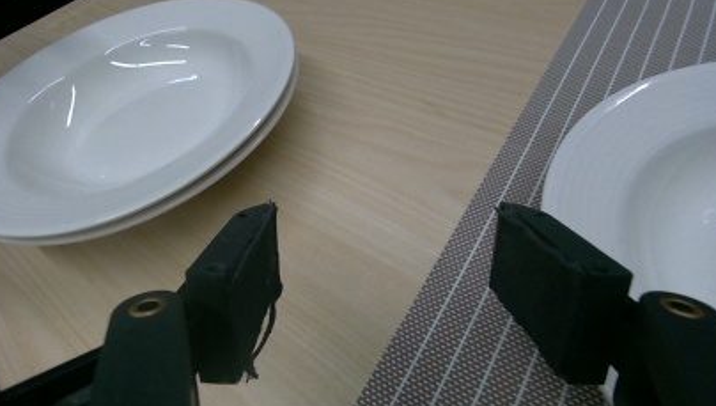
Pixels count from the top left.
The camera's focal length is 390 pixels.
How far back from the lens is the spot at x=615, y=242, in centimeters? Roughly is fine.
The depth is 14 centimeters.
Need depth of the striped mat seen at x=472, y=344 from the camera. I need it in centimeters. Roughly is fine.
Around 16 centimeters.
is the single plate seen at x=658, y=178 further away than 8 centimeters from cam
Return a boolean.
true
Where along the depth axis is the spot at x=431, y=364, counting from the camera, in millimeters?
About 156 millimeters from the camera.
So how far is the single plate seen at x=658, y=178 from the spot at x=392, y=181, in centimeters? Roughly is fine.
Roughly 12 centimeters in a straight line.
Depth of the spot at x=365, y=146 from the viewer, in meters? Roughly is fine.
I'd estimate 0.24 meters.
